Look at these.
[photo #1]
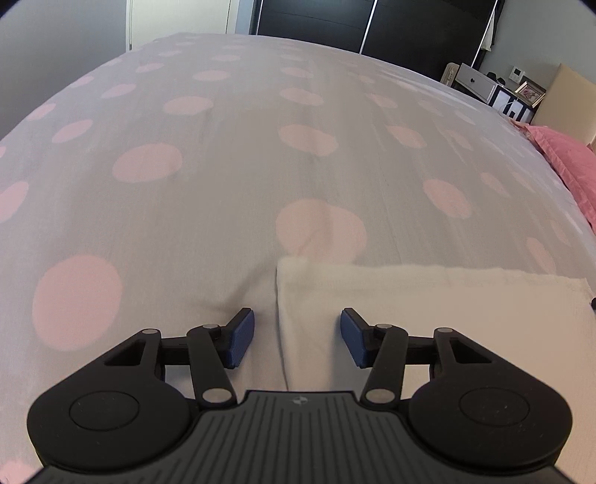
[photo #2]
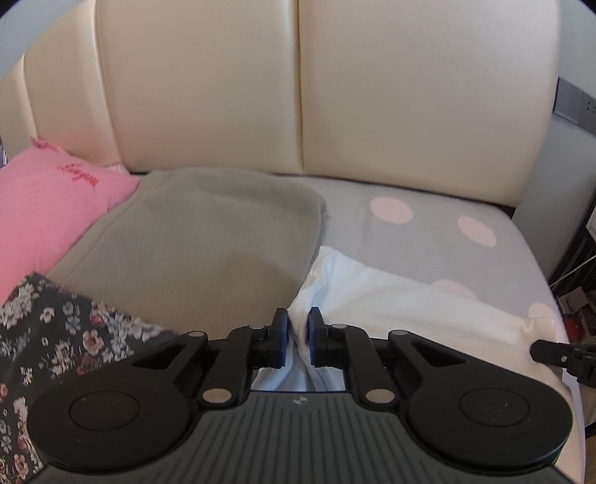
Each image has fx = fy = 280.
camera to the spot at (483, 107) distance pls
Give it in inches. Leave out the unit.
13.2
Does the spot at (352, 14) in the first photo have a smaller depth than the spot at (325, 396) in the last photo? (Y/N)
N
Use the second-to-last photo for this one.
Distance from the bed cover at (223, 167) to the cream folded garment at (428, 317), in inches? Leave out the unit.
7.9
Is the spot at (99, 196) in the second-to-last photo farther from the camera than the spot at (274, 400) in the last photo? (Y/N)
Y
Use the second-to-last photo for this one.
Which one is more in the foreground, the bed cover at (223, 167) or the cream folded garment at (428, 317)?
cream folded garment
